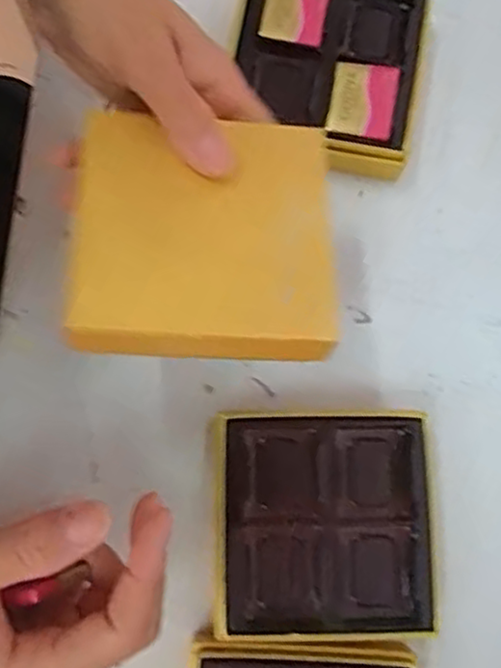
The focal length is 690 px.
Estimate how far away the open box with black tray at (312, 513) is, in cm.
31.8
